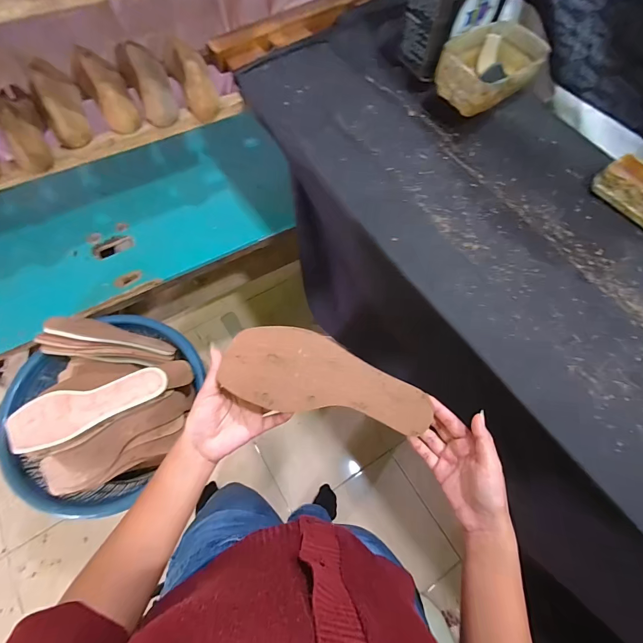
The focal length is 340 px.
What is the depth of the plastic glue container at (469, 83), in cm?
61.5
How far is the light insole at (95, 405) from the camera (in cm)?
58.5
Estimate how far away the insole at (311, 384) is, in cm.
35.9
